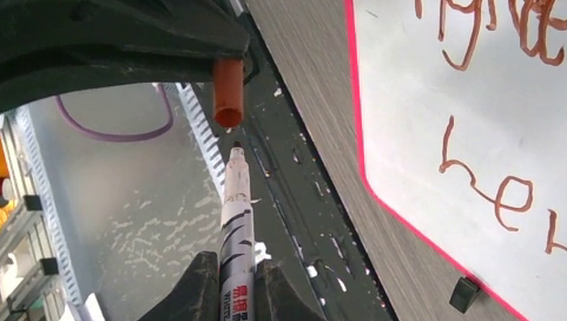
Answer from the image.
What's the length of the vector from the white marker at pixel (237,235) to the spot at (93,86)? (in m) Round it. Digits only. -> 0.08
Distance from the spot at (249,273) to the spot at (330,263)? (in m) Round it. Digits only. -> 0.35
What's the camera's distance to the white marker at pixel (237,235)? (in m) Round it. Digits only. -> 0.15
How far does the spot at (93,86) lie from the point of view of this shot? (in m) Round it. Digits only. -> 0.18
Camera-to-spot at (381,163) range? (in m) Round it. Digits only. -> 0.38
